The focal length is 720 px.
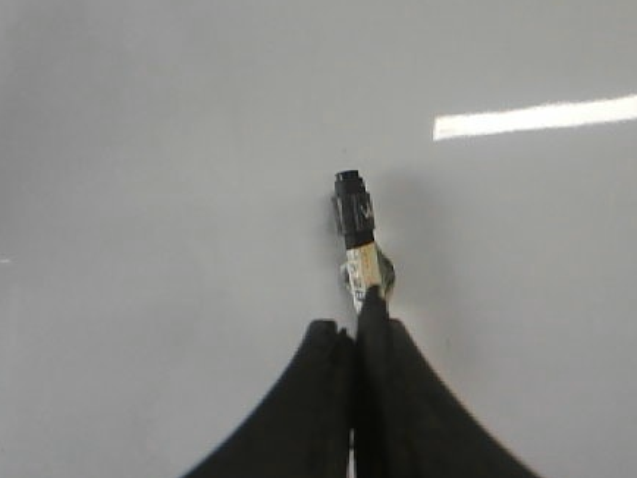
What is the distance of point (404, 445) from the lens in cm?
8.3

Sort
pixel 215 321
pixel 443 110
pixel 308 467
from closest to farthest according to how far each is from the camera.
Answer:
pixel 308 467
pixel 443 110
pixel 215 321

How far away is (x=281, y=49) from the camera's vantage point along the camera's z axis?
396 millimetres

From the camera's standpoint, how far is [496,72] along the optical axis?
0.385 meters

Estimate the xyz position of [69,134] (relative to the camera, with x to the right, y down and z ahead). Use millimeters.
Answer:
(-140, -59, 414)

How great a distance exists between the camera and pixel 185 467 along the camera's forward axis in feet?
1.412

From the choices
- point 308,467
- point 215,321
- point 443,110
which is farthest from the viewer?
point 215,321

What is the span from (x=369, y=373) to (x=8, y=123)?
369 millimetres

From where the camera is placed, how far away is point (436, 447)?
0.081m

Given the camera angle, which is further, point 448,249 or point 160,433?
point 160,433

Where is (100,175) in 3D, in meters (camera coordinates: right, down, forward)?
(-0.123, -0.036, 0.415)

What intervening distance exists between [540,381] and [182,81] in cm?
26.2

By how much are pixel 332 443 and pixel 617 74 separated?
0.352 m

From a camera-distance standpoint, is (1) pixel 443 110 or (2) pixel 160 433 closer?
(1) pixel 443 110

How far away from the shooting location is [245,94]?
1.316ft

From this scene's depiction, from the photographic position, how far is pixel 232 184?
1.338 ft

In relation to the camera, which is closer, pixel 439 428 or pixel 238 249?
pixel 439 428

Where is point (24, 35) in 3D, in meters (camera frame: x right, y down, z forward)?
(-0.164, -0.114, 0.411)

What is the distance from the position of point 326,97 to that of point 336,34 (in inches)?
1.37

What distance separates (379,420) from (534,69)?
0.327 meters

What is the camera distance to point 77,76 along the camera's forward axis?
16.15 inches

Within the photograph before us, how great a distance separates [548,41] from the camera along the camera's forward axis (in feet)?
1.246

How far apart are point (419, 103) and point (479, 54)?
1.64 inches
